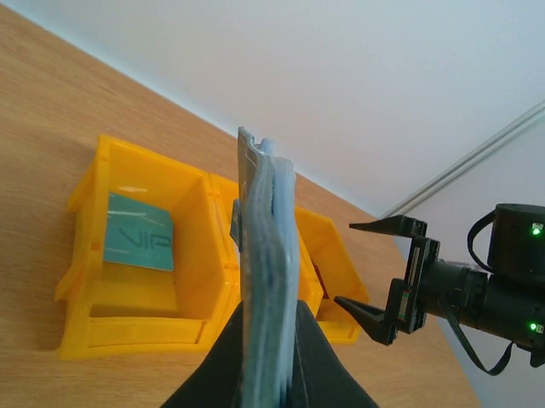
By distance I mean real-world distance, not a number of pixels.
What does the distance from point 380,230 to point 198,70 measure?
0.418 meters

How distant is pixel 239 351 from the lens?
6.5 centimetres

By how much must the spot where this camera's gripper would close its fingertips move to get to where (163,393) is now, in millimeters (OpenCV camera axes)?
(-89, 125, 177)

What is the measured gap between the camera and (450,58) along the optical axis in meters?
0.668

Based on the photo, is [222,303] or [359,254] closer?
[222,303]

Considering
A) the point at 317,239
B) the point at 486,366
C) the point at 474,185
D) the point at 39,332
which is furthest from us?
the point at 474,185

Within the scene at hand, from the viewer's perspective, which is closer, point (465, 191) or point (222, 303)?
point (222, 303)

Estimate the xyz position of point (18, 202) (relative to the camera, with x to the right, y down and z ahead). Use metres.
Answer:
(-0.220, 0.001, 0.288)

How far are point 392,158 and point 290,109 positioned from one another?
1.064 feet

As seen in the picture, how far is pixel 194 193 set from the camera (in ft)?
1.185

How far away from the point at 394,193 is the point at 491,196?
0.234 metres

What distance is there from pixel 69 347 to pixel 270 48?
53.1cm

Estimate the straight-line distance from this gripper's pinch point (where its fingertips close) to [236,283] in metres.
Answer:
0.206

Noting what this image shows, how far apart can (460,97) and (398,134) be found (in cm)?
15.3

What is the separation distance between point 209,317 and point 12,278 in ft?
0.506

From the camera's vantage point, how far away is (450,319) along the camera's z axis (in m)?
0.310

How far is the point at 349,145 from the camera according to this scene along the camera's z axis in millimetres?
782

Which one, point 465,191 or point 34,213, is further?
point 465,191

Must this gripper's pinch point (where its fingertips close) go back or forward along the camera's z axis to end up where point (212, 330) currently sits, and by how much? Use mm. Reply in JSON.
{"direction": "forward", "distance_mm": 194}

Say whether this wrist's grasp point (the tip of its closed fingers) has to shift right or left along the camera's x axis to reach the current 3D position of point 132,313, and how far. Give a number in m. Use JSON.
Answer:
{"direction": "left", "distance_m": 0.121}

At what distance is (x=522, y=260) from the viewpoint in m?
0.277

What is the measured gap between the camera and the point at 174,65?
567 millimetres

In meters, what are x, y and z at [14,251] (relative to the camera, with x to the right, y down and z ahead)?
(-0.204, 0.040, 0.263)

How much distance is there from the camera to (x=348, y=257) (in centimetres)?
48.5

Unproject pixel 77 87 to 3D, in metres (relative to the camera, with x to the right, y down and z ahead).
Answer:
(-0.253, -0.151, 0.436)

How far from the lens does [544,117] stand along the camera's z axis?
0.810 metres

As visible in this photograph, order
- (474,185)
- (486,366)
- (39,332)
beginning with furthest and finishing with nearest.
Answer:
1. (474,185)
2. (486,366)
3. (39,332)
